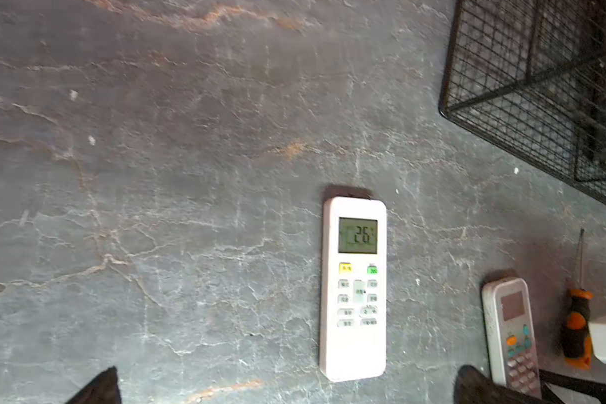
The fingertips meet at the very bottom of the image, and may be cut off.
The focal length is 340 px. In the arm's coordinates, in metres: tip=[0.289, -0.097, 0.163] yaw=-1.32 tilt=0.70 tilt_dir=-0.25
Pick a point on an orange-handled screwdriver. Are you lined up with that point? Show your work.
Orange-handled screwdriver: pixel (575, 328)
Spot straight below the gripper: (200, 302)
Error right in the picture ≈ 0.403 m
Error up in the picture ≈ -0.052 m
Picture right, in the arm's axes = (cos(yaw), sin(yaw)) = (cos(-1.32), sin(-1.32)) = (0.248, -0.969)
Picture up, in the arm's axes = (-sin(yaw), cos(yaw)) = (0.969, 0.248)
Move = error right · picture right + error up · picture up = 0.403 · (0.248, -0.969) + (-0.052) · (0.969, 0.248) = (0.050, -0.403) m
New position = tip + move = (0.289, -0.097) + (0.050, -0.403) = (0.339, -0.500) m
Length of the move = √(0.050² + (-0.403)²) = 0.406 m
Lined up (within 0.02 m)? 0.406 ≥ 0.02, so no
